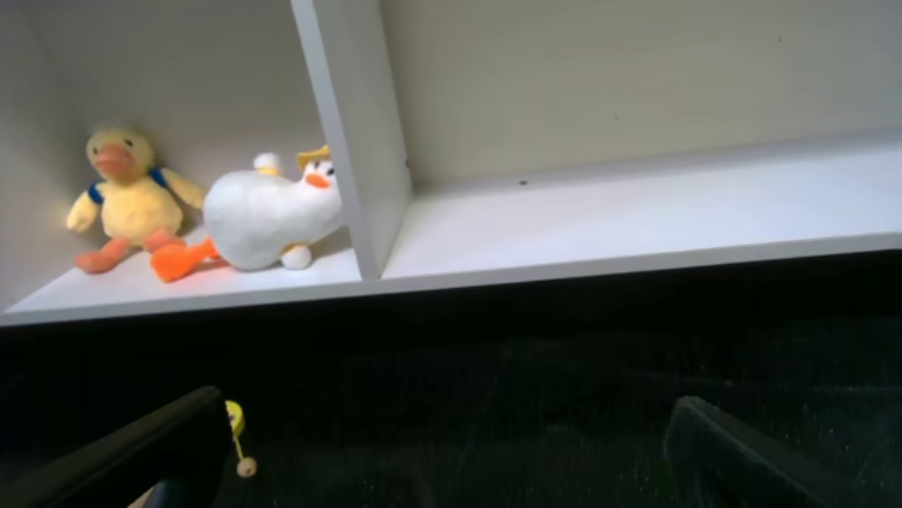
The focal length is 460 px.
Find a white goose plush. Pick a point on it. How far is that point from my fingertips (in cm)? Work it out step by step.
Where the fingertips would meet: pixel (449, 400), depth ~ 9.9 cm
White goose plush: pixel (271, 213), depth ~ 33.0 cm
Forward = object depth - fingertip depth = 33.0 - 9.9 = 23.1 cm
Right of the fingertips ~ -12.7 cm
Down from the fingertips ~ -6.3 cm
Total distance = sqrt(forward**2 + right**2 + down**2) = sqrt(23.1**2 + (-12.7)**2 + (-6.3)**2) = 27.1 cm
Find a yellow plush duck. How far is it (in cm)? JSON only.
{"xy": [133, 199], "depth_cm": 41.5}
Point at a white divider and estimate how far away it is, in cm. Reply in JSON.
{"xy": [340, 23], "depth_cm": 28.6}
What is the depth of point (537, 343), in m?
0.371
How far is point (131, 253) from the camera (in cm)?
42.3
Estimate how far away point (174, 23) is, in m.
0.408
